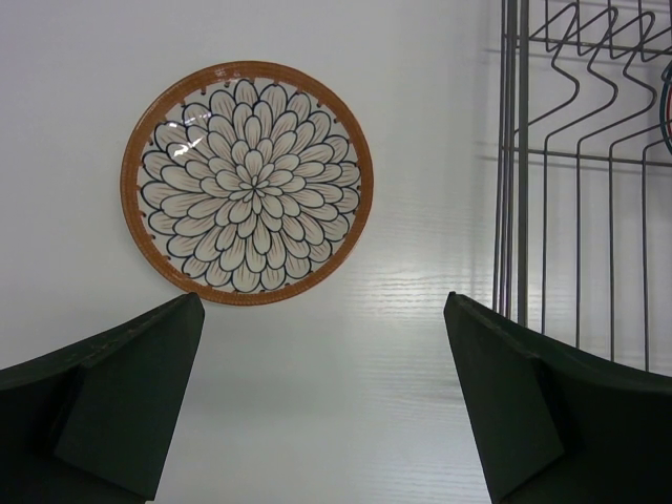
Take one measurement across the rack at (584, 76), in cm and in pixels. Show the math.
Physical size ≈ 14.6 cm
Edges: (498, 180), (650, 185)
Apparent size = sqrt((650 - 498)^2 + (185 - 180)^2) = 152 px
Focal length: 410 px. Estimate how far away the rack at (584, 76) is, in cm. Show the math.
Depth = focal length * physical size / apparent size = 410 * 14.6 / 152 = 39.4 cm
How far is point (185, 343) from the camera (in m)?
0.136
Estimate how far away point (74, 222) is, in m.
0.351
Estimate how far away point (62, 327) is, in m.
0.340
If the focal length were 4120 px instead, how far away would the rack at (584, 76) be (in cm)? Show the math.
Depth = focal length * physical size / apparent size = 4120 * 14.6 / 152 = 395.7 cm
